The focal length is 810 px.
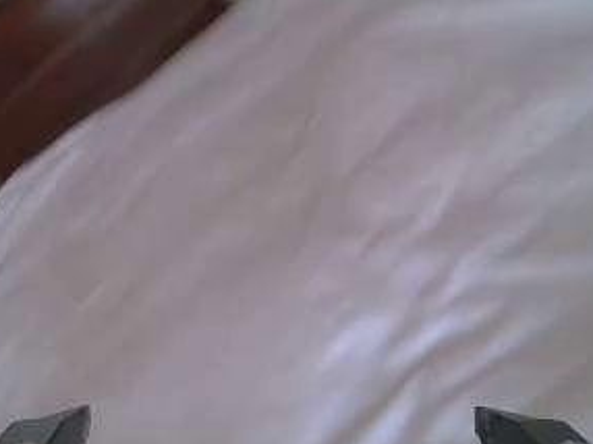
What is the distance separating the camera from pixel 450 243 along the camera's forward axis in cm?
50.9

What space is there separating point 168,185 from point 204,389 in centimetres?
40.3

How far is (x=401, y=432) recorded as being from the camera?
1.375ft

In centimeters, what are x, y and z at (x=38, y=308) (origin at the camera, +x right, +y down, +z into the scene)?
(-28.9, 9.7, 89.5)

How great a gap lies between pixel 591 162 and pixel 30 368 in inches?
21.64

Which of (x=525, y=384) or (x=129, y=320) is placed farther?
(x=129, y=320)

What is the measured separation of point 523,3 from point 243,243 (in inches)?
11.80

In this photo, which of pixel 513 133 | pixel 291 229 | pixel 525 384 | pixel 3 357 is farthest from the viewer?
pixel 3 357

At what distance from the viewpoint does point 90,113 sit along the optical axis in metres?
2.963

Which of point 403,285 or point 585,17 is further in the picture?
point 585,17

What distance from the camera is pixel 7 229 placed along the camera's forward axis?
1.329 metres

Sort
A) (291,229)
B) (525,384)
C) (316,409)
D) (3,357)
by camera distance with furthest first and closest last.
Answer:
(3,357)
(291,229)
(316,409)
(525,384)

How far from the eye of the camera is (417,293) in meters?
0.494

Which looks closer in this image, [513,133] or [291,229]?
[513,133]

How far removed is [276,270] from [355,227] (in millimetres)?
71

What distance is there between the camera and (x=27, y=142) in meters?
2.996

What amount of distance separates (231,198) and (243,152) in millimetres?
87

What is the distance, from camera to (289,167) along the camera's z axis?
73.7 centimetres

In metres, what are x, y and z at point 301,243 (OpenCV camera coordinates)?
(0.003, 0.017, 0.620)

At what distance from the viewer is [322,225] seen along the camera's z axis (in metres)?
0.621

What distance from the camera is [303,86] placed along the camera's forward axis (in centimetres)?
86.6

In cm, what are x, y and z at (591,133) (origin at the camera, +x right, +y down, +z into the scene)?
(17.6, -5.3, 49.9)

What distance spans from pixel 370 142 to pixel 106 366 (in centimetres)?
28.5
